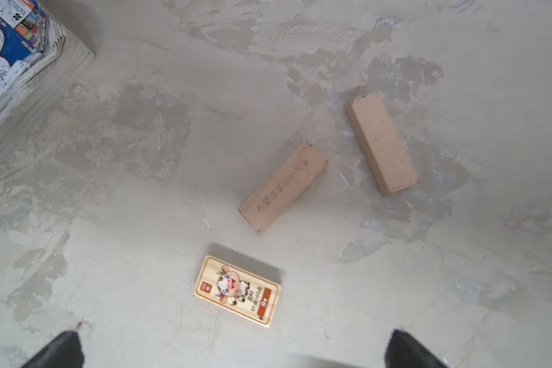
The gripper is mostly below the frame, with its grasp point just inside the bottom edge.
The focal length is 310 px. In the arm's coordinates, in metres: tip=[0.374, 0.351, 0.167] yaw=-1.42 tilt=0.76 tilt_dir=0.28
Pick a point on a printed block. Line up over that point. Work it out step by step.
Printed block: pixel (236, 291)
Where the gripper would land: (256, 308)
Offset right in the picture ≈ -0.014 m
Offset up in the picture ≈ 0.010 m
Picture right, in the arm's axes = (cos(yaw), sin(yaw)) = (cos(-1.42), sin(-1.42)) = (0.150, -0.989)
Picture up, in the arm's axes = (-sin(yaw), cos(yaw)) = (0.989, 0.150)
Move = offset right · picture right + offset up · picture up = -0.014 · (0.150, -0.989) + 0.010 · (0.989, 0.150) = (0.008, 0.015) m
Goal = tip + move = (0.374, 0.351) + (0.008, 0.015) = (0.382, 0.366) m
Length of the move = √(0.008² + 0.015²) = 0.017 m
Lined up to begin with (within 0.02 m)? 0.017 < 0.02, so yes
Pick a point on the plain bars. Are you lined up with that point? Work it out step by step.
Plain bars: pixel (284, 186)
Where the gripper would land: (256, 308)
Offset right in the picture ≈ 0.023 m
Offset up in the picture ≈ 0.081 m
Picture right, in the arm's axes = (cos(yaw), sin(yaw)) = (cos(-1.42), sin(-1.42)) = (0.150, -0.989)
Picture up, in the arm's axes = (-sin(yaw), cos(yaw)) = (0.989, 0.150)
Move = offset right · picture right + offset up · picture up = 0.023 · (0.150, -0.989) + 0.081 · (0.989, 0.150) = (0.084, -0.011) m
Goal = tip + move = (0.374, 0.351) + (0.084, -0.011) = (0.458, 0.340) m
Length of the move = √(0.084² + (-0.011)²) = 0.085 m
Lined up (within 0.02 m)? 0.085 ≥ 0.02, so no
